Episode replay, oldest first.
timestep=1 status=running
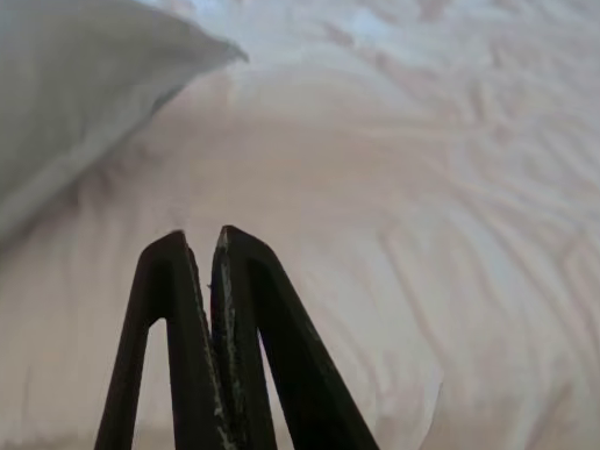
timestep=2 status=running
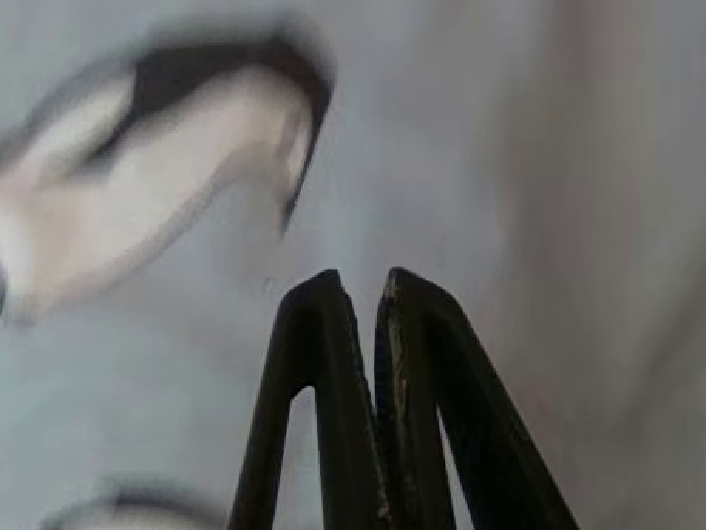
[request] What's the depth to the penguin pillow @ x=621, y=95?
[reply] 18.4 cm
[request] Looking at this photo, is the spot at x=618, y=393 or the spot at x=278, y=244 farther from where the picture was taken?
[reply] the spot at x=278, y=244
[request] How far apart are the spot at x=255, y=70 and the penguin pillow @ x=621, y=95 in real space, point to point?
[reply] 7.8 cm
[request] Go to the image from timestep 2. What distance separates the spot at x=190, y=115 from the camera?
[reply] 22.4 cm
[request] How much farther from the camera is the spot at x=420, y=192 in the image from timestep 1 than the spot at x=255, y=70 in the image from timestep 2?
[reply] 37.8 cm
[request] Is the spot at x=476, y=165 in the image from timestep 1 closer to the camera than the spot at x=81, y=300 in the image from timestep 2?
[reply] nope
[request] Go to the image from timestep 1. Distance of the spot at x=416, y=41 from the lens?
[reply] 85.9 cm
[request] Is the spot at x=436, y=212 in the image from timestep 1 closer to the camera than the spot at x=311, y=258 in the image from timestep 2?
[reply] nope
